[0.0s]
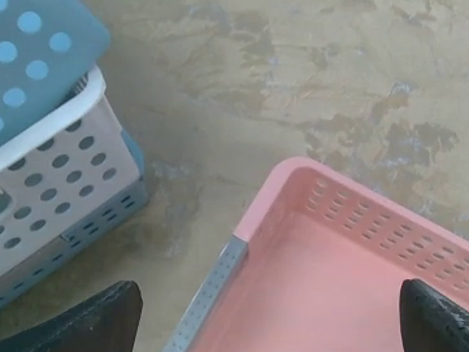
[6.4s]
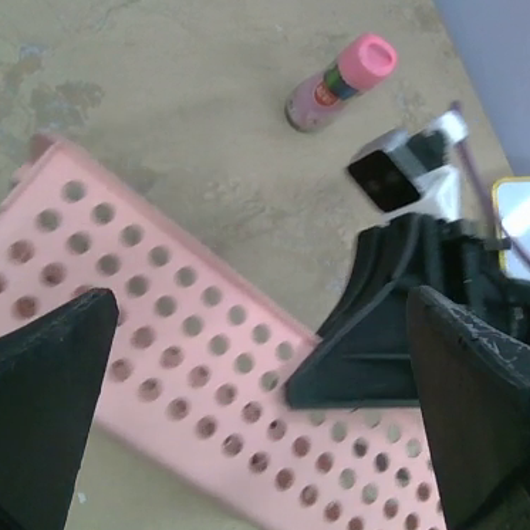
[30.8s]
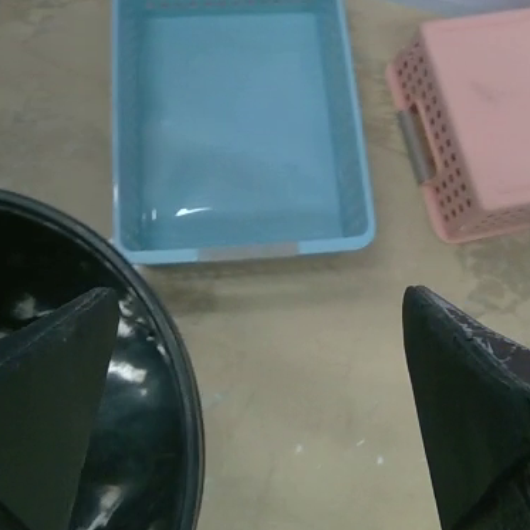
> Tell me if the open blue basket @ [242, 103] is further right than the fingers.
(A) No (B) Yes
A
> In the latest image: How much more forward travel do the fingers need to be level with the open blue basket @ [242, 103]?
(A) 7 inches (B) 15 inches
B
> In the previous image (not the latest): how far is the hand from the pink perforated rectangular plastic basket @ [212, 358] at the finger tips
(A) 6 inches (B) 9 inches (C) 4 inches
C
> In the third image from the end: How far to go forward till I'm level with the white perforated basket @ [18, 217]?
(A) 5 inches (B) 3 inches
B
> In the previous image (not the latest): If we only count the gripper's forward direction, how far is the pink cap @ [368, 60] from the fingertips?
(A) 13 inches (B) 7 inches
A
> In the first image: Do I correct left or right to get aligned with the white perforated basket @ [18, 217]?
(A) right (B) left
B
